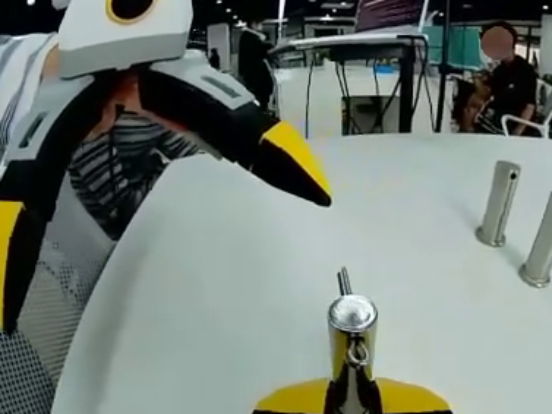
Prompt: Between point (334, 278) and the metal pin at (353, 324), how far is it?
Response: about 115 mm

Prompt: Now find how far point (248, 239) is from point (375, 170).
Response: about 182 mm

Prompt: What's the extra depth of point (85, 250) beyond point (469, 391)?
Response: about 141 mm

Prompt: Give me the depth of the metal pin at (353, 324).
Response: about 75 mm

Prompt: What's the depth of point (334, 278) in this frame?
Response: about 187 mm

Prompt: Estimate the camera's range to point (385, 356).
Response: about 130 mm

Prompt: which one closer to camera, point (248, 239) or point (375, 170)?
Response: point (248, 239)

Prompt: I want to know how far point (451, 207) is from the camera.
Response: about 251 mm

